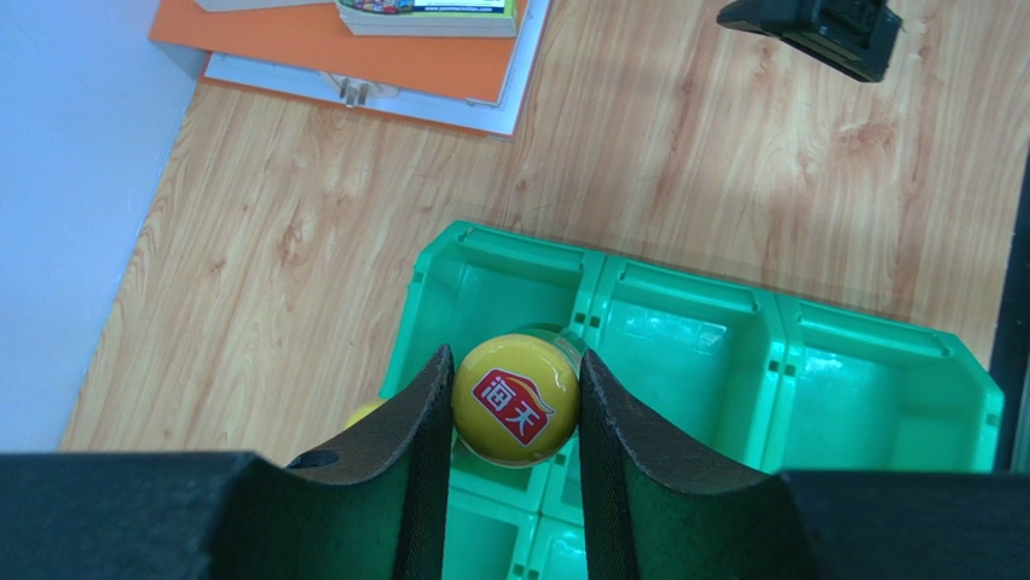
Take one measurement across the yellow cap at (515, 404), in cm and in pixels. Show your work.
Actual size ≈ 3.3 cm
Edge pixels: (515, 334), (515, 467)
Size in pixels = 467 - 334 = 133 px
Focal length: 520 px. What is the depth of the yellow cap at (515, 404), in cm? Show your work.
Distance = focal length · actual size / size in pixels = 520 · 3.3 / 133 = 12.9 cm
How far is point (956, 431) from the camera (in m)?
0.314
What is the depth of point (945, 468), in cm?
31.6
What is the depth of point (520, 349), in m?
0.129
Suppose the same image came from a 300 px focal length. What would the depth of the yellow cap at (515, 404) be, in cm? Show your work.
Distance = focal length · actual size / size in pixels = 300 · 3.3 / 133 = 7.4 cm
